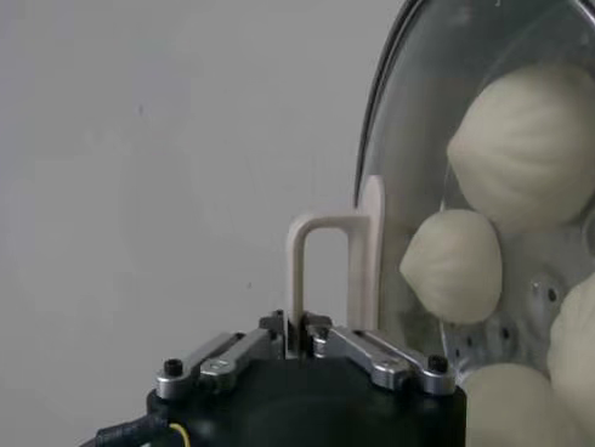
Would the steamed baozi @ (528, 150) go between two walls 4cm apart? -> no
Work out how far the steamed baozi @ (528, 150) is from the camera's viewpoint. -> It's roughly 17.3cm from the lens.
